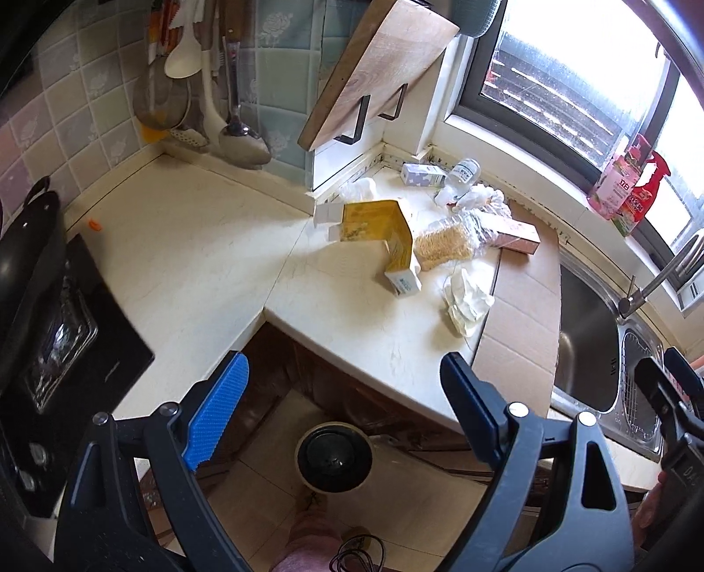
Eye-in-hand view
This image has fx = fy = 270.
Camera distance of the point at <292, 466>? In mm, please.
Close to 865 mm.
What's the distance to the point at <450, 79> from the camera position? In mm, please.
About 451 mm.
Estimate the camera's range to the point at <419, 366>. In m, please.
The depth is 0.33 m.
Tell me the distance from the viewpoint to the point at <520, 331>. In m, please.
The depth is 0.38 m.
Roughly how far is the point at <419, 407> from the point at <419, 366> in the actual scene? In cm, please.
Looks like 5 cm.
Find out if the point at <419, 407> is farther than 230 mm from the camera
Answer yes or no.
yes
